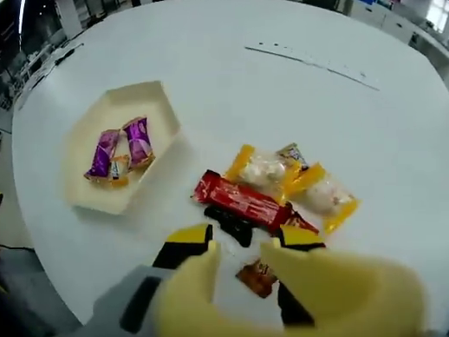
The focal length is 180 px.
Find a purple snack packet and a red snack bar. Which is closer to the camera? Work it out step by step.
Purple snack packet: pixel (142, 156), depth ≈ 18.7 cm
Red snack bar: pixel (251, 205), depth ≈ 16.3 cm
Comparison: 16.3 < 18.7
Answer: red snack bar
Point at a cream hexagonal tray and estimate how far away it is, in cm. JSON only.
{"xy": [122, 104], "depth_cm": 25.1}
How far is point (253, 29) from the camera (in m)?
0.409
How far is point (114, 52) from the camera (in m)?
0.405
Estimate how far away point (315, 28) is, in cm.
43.4
